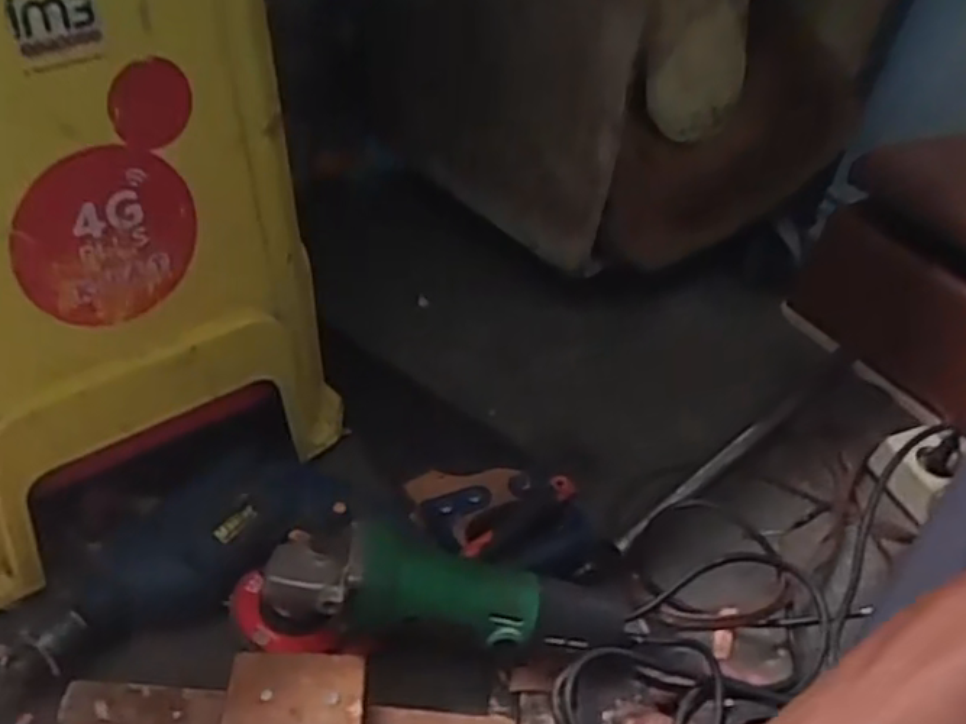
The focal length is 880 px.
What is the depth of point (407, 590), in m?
0.588
